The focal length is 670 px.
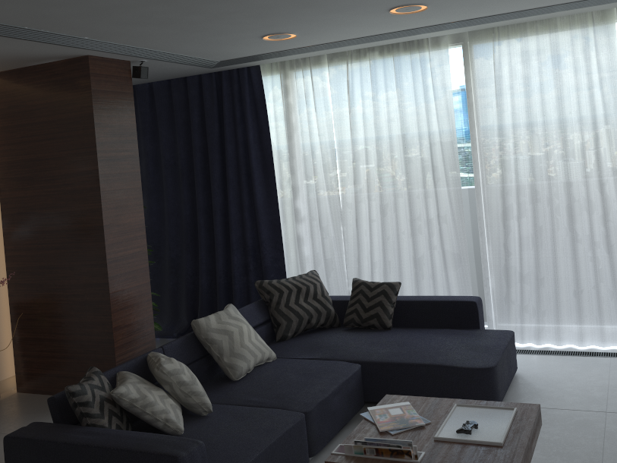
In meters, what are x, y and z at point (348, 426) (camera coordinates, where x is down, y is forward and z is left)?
(1.17, 4.23, -0.25)

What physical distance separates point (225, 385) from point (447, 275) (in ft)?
7.42

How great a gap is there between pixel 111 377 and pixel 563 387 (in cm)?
283

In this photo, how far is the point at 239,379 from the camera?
4.27 meters

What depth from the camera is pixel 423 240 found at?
576cm

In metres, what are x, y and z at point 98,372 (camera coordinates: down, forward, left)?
(0.71, 3.55, 1.06)

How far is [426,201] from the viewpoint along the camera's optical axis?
5.65 metres

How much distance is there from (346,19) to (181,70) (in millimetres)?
2162

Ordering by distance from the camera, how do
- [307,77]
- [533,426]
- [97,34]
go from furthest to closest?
[307,77] > [97,34] > [533,426]

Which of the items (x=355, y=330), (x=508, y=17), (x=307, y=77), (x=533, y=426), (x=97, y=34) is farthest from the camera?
(x=307, y=77)

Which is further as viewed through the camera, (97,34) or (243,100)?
(243,100)

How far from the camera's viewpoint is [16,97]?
207 inches

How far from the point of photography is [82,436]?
3.13m

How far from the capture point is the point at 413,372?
4.33 meters

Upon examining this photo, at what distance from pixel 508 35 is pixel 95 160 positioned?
332 cm

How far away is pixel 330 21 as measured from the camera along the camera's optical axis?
14.4 feet

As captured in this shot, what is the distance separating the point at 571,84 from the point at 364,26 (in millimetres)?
1706

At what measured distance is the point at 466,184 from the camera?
5603mm

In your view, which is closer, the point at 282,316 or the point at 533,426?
the point at 533,426

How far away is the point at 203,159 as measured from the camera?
21.4 ft

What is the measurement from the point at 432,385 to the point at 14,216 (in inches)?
136

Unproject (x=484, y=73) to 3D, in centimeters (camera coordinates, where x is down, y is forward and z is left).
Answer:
(-127, 525, -142)

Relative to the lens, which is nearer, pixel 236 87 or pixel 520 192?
pixel 520 192
